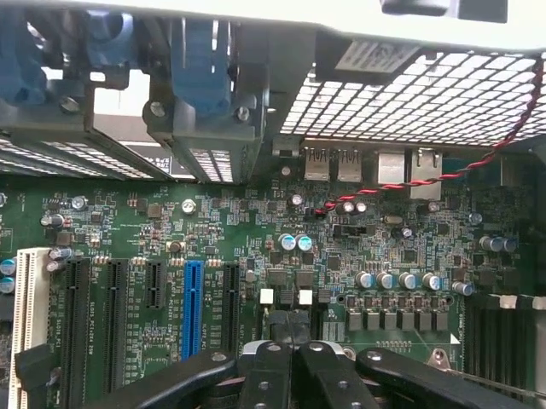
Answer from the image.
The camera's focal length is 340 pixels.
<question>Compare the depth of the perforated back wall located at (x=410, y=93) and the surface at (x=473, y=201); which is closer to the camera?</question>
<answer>perforated back wall located at (x=410, y=93)</answer>
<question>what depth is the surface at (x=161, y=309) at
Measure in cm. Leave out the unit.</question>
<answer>18.5</answer>
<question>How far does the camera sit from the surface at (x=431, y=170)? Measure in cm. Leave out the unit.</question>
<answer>17.2</answer>
